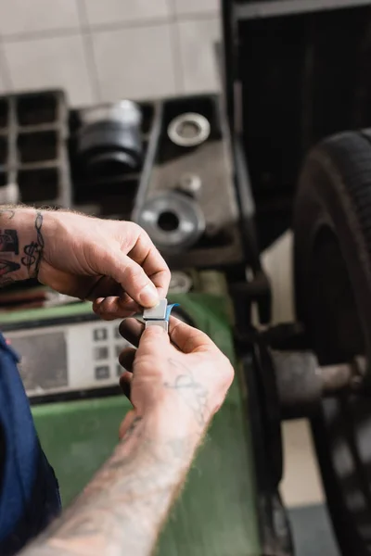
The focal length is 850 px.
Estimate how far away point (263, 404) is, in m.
1.61
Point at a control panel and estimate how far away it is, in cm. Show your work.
Position in the image: (69, 357)
Endpoints: (20, 360), (129, 344)
Size in the image = sqrt((129 - 20)^2 + (360 - 344)^2) = 110 px
Actual size ≈ 20.7 cm
Distance = focal length * actual size / size in the image = 850 * 20.7 / 110 = 160.0 cm
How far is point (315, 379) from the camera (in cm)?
167.7
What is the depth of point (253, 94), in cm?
223.4
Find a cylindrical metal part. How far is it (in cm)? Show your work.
Position in the image: (312, 379)
Endpoints: (276, 383), (364, 374)
Size in the image = sqrt((364 - 276)^2 + (383 - 374)^2) = 88 px
Actual size ≈ 17.2 cm
Distance = focal length * actual size / size in the image = 850 * 17.2 / 88 = 166.1 cm
